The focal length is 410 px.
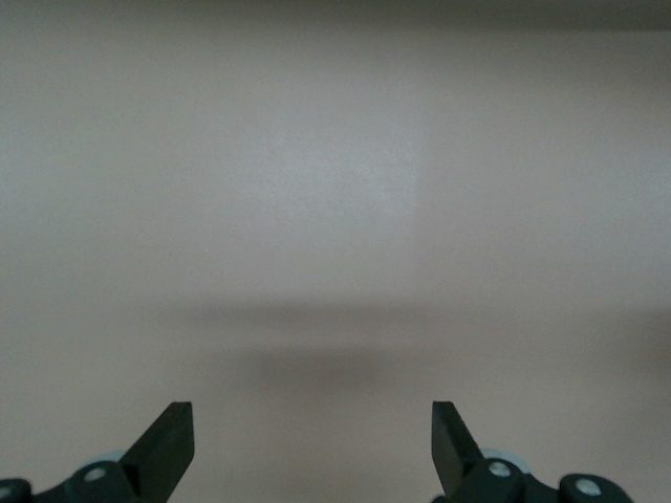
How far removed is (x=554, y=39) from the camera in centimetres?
52.9

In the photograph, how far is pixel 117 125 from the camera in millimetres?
514

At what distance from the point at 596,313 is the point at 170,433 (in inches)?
23.01

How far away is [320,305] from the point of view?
0.536 m

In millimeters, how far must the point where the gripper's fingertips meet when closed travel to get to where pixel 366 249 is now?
380

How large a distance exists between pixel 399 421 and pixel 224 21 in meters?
0.571

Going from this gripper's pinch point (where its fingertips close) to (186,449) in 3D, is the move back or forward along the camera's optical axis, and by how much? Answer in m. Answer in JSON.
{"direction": "back", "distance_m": 0.019}

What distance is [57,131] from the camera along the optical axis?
1.678 feet

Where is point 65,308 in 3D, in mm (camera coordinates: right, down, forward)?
(-355, 68, 523)

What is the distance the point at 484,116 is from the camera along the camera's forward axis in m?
0.531

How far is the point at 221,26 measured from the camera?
513 mm

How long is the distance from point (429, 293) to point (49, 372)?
0.509 m

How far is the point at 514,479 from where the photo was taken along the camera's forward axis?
0.099 metres

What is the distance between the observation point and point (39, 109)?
0.509 m

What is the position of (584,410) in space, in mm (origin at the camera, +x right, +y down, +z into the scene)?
(340, 213, 557)

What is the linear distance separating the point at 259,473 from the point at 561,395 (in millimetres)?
425

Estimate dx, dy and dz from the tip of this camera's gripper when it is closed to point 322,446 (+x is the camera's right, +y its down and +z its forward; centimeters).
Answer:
(-1.2, 19.5, 38.1)

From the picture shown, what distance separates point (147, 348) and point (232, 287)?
0.138m

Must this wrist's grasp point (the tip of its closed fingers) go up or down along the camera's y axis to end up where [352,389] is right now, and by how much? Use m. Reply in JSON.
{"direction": "down", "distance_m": 0.116}

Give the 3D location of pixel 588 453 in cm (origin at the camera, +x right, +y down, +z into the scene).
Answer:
(34.8, 27.5, 56.0)

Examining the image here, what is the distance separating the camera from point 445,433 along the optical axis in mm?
128

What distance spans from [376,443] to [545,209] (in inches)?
15.32
